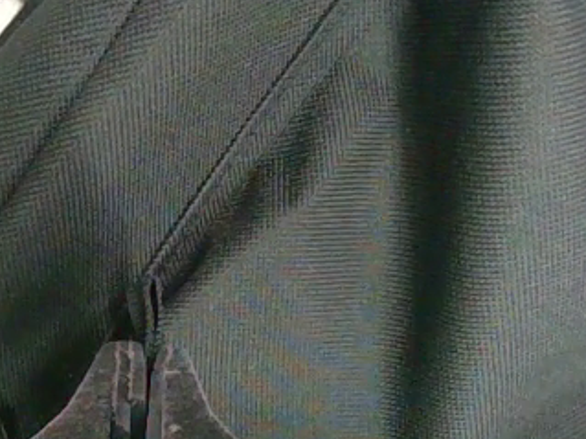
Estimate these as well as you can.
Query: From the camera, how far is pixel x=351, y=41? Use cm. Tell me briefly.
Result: Maybe 16.3 centimeters.
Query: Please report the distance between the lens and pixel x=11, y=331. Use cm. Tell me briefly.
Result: It's roughly 14.8 centimeters from the lens.
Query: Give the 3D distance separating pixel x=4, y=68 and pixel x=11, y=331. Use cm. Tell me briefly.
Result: I'd say 5.0 centimeters.
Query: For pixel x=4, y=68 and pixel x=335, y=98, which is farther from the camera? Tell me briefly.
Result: Pixel x=335, y=98 is further away.
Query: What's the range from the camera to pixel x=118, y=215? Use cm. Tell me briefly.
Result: 14.9 centimeters or so.
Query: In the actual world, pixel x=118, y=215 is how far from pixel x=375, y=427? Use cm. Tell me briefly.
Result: Around 7.3 centimeters, point to point.
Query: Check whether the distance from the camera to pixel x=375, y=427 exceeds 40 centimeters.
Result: No
